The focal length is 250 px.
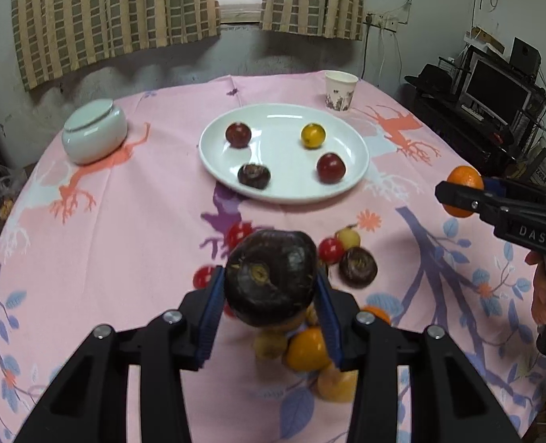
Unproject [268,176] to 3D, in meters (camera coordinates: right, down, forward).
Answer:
(-0.005, -0.056, 0.304)

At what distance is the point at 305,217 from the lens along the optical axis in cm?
29.5

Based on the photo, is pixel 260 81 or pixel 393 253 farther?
pixel 260 81

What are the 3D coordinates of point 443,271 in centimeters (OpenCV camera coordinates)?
(21.5, 6.6, 24.9)

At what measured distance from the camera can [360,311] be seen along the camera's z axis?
0.255 feet

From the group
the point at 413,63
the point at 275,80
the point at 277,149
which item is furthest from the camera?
the point at 413,63

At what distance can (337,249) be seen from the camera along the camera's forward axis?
9.60 inches

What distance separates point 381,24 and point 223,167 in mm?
1245

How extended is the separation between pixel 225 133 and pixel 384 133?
1.000 ft

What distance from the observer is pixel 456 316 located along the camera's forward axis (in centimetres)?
21.0

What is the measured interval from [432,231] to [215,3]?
102.7 cm

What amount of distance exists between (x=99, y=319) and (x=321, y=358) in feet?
0.714

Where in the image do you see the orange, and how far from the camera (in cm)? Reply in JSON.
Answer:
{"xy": [465, 176], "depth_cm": 15.0}

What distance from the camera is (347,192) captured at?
32.9 cm

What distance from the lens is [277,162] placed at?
1.159 ft

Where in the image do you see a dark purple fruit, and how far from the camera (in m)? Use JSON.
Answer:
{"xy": [270, 274], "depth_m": 0.103}

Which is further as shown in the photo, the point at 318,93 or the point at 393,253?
the point at 318,93

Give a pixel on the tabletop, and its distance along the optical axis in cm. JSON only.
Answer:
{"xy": [117, 242], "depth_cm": 25.0}

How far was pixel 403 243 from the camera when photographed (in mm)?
275

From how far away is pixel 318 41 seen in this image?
2.970ft
